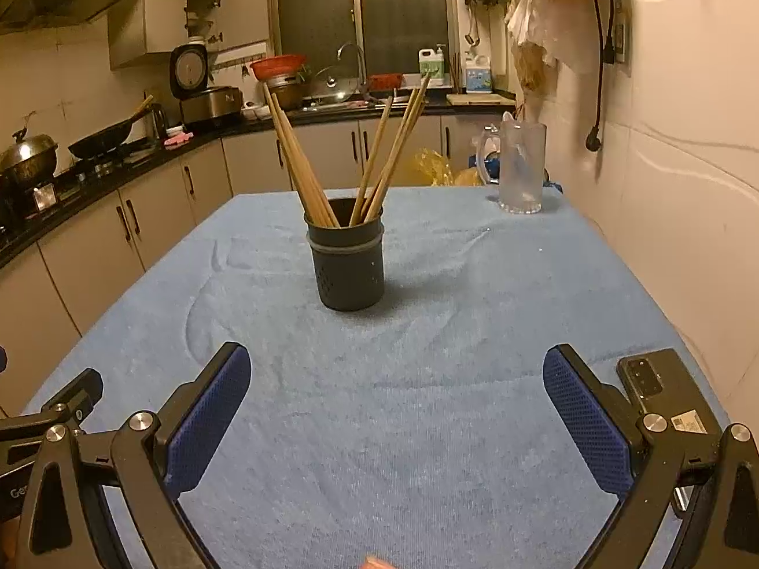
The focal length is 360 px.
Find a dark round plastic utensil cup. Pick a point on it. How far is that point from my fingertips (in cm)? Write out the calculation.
Where the fingertips would meet: pixel (398, 341), depth ≈ 12.9 cm
Dark round plastic utensil cup: pixel (346, 254), depth ≈ 33.8 cm
Ahead = object depth - fingertip depth = 33.8 - 12.9 = 20.9 cm
Right of the fingertips ≈ -4.8 cm
Down from the fingertips ≈ -2.6 cm
Total distance = √(ahead² + right² + down²) = √(20.9² + (-4.8)² + (-2.6)²) = 21.6 cm
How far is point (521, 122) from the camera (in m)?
0.565
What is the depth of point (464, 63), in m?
1.750
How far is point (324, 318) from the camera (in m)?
0.363
